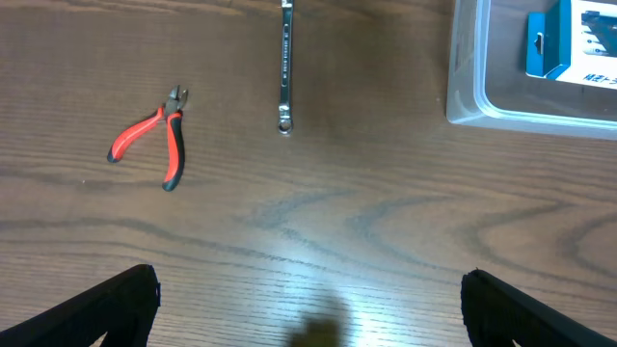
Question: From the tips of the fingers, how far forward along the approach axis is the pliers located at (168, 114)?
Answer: Around 25.7 cm

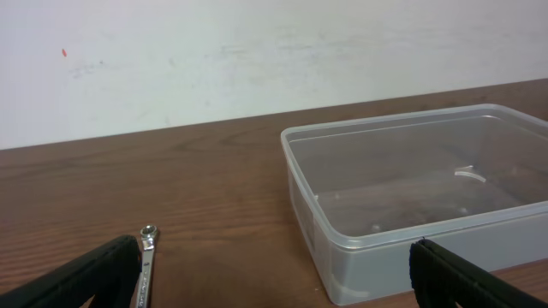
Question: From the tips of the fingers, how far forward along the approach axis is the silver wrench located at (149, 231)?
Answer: Around 18.5 cm

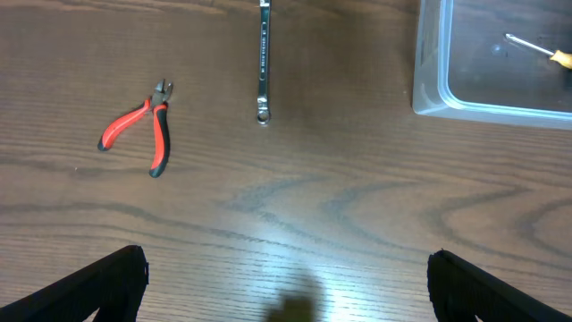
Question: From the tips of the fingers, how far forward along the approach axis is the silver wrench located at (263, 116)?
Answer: Around 24.5 cm

